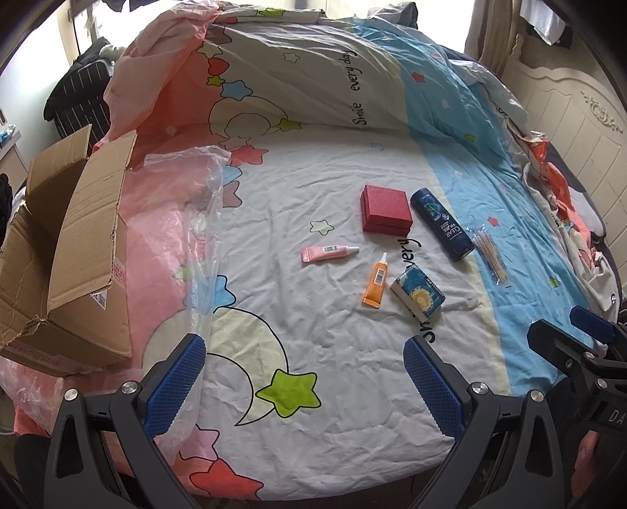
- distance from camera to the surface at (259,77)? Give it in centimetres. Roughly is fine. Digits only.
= 39
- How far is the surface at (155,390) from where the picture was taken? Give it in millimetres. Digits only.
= 65
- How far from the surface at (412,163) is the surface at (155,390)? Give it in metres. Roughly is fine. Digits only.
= 0.55
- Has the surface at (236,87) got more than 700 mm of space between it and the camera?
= No.
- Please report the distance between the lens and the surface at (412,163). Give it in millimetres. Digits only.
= 450
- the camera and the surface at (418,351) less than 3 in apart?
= No.
